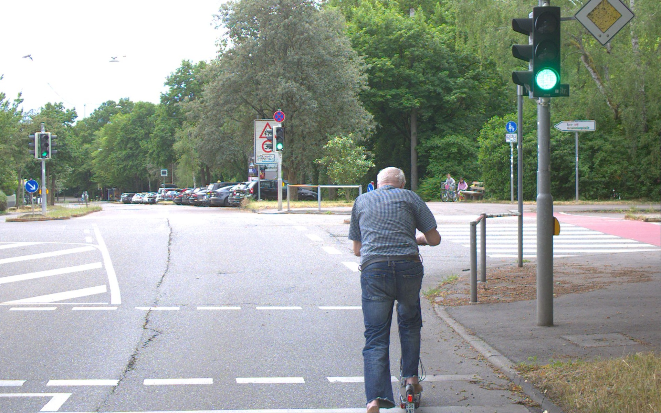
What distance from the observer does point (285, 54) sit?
50.6m

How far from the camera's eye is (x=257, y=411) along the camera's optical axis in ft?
25.7

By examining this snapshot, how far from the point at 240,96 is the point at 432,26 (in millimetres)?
12991

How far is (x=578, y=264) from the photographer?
19.8m

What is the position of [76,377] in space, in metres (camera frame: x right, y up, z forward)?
(-1.94, -1.34, 9.09)

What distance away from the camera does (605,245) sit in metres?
24.0

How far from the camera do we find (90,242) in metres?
23.8

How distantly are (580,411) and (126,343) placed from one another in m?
4.90

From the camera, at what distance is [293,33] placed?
50.5m

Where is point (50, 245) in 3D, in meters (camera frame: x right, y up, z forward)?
(-5.49, -0.84, 23.25)

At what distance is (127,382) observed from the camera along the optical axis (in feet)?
29.5

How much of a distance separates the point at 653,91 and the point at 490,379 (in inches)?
1388

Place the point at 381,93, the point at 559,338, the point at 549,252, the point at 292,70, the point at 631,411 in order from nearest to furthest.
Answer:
the point at 631,411 < the point at 559,338 < the point at 549,252 < the point at 292,70 < the point at 381,93

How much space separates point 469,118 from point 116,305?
164 feet

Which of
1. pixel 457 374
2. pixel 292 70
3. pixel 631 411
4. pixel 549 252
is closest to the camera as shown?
pixel 631 411

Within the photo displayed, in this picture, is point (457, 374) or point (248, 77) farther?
point (248, 77)

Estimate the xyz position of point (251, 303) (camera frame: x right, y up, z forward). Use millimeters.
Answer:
(-925, -1205, 14144)

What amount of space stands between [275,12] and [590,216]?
22.2 meters

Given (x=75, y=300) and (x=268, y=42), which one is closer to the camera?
(x=75, y=300)

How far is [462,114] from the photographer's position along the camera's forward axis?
61.9 metres

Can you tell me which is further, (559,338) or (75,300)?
(75,300)

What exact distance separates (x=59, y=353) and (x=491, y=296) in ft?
20.8

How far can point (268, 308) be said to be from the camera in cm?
1381
